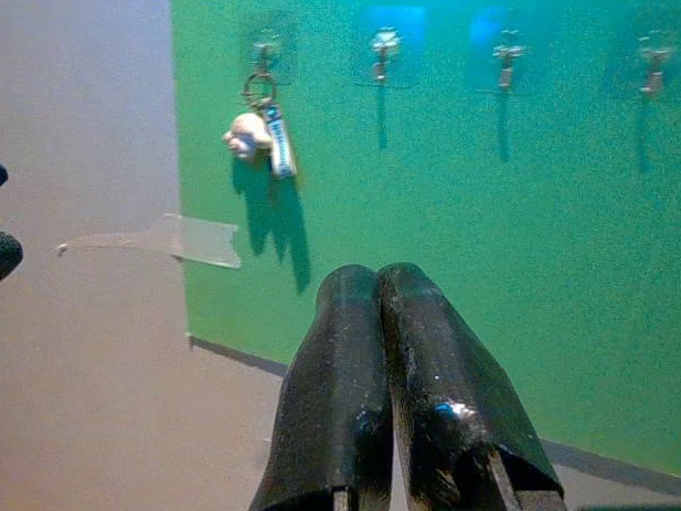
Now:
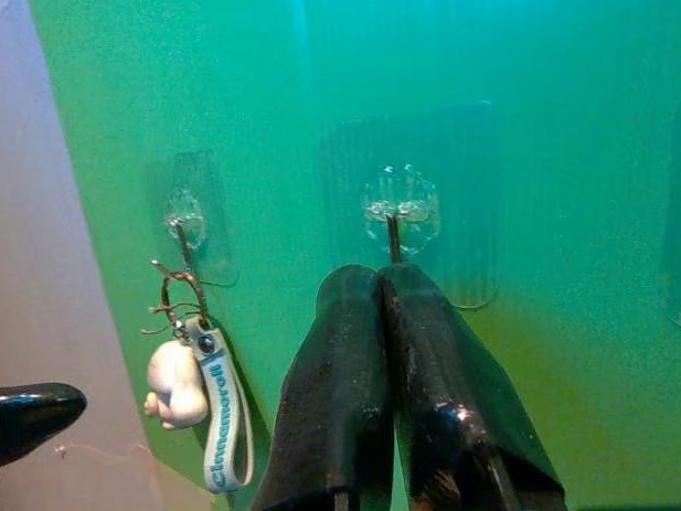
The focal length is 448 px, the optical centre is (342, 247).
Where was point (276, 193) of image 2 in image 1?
[329, 35]
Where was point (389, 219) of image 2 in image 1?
[382, 46]
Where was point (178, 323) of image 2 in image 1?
[254, 102]
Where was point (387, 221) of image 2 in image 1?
[381, 47]
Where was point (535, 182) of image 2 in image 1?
[436, 36]
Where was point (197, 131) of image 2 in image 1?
[287, 2]
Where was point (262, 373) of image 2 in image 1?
[298, 130]
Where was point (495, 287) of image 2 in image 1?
[417, 75]
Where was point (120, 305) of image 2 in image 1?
[191, 105]
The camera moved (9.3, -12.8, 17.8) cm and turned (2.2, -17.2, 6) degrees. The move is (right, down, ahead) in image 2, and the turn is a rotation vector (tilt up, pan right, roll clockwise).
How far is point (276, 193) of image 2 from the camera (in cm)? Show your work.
Same point in image 1: (329, 35)
Lens distortion: small
Corrected for the turn = (329, 35) rotated by (-2.2, 17.2, -6) degrees = (443, 45)
Parallax in x = 443 - 276 = 167 px
Pixels from centre = 443 - 342 = 101 px
Depth = (focal length * move right - pixels from centre * move ahead) / parallax = (448 * 9.3 - 101 * 17.8) / 167 = (4166.4 - 1797.8) / 167 = 2368.6 / 167 = 14.2 cm
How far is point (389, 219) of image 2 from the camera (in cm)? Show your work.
Same point in image 1: (382, 46)
Lens distortion: small
Corrected for the turn = (382, 46) rotated by (-2.2, 17.2, -6) degrees = (501, 43)
Parallax in y = 43 - 219 = -176 px
Pixels from centre = 43 - 247 = -204 px
Depth = (focal length * move down - pixels from centre * move ahead) / parallax = (448 * (-12.8) - (-204) * 17.8) / (-176) = (-5734.4 - (-3631.2)) / (-176) = -2103.2 / (-176) = 11.9 cm
